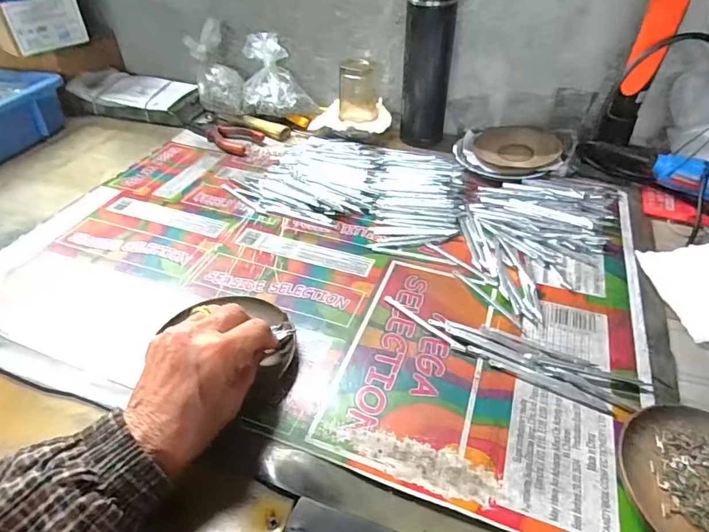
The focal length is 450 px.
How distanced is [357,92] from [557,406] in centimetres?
51.7

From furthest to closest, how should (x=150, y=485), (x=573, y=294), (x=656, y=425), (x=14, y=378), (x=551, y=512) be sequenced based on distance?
(x=573, y=294) > (x=14, y=378) > (x=656, y=425) > (x=551, y=512) > (x=150, y=485)

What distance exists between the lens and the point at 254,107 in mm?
692

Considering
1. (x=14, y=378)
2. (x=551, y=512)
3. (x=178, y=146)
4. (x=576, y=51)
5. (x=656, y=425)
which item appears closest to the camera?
(x=551, y=512)

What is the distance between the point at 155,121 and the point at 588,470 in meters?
0.725

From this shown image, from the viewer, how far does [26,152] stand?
64.2cm

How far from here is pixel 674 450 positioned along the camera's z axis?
0.310 meters

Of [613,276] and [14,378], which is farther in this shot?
[613,276]

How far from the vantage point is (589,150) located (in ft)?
1.997

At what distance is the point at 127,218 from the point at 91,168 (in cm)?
14.2

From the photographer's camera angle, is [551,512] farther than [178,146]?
No

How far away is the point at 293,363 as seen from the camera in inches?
14.78

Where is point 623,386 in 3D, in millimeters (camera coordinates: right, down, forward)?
(213, 96, 355)

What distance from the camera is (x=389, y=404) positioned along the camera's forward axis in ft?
1.135

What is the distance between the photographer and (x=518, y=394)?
35.2 centimetres

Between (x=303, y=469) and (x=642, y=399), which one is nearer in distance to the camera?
(x=303, y=469)

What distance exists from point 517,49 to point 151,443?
0.616m

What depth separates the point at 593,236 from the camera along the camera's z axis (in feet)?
1.589

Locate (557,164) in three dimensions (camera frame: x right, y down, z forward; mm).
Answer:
(262, -131, 581)

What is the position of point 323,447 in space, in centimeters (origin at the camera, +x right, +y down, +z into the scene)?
(-2.2, 12.8, 31.6)

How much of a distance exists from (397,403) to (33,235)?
0.437 m

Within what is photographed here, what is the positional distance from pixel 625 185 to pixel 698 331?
0.247 m

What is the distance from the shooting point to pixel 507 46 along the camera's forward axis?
0.603m
